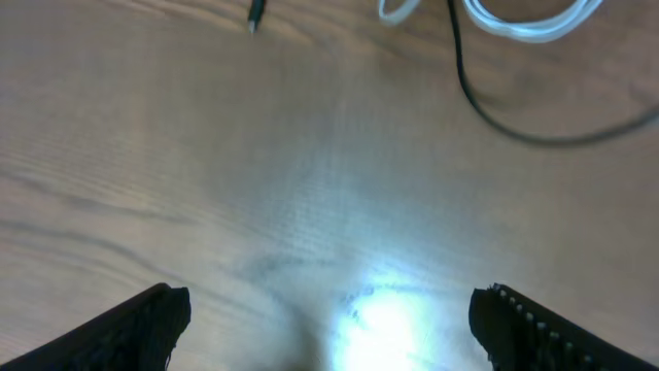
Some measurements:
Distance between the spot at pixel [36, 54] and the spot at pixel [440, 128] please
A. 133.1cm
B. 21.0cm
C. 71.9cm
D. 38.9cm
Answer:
D.
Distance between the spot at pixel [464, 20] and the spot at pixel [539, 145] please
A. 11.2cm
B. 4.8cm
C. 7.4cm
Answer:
A.
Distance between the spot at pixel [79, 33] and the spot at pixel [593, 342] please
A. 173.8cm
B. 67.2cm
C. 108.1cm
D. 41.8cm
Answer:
D.
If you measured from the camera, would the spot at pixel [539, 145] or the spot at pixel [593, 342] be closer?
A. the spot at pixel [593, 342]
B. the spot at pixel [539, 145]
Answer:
A.
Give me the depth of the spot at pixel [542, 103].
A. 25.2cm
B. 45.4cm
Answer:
A.
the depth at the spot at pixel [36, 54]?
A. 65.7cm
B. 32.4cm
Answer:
B.
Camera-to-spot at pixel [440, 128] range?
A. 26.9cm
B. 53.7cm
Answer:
A.
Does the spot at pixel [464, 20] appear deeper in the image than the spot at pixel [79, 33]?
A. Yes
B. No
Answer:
B.
